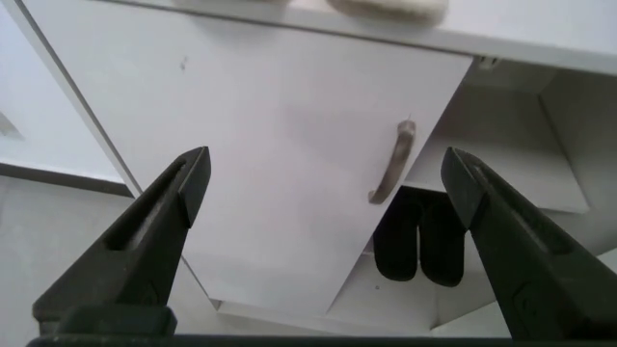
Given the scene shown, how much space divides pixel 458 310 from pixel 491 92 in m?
0.426

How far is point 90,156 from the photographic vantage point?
73.8 cm

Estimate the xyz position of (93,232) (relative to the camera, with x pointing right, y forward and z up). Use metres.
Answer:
(-0.643, 0.954, -0.186)

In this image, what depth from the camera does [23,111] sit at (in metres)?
0.647

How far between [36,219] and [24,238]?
0.073m

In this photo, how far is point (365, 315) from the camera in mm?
738

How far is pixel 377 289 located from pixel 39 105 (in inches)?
32.83

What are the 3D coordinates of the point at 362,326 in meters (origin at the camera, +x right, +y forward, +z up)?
(0.131, 0.728, -0.358)

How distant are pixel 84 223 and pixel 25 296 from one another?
246mm

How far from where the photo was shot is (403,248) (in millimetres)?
580

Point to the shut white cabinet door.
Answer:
[280, 145]

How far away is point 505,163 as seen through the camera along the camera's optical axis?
1.428 feet

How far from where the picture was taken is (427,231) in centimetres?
59.3

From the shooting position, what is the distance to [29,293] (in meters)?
0.901

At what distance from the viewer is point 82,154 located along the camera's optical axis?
735mm
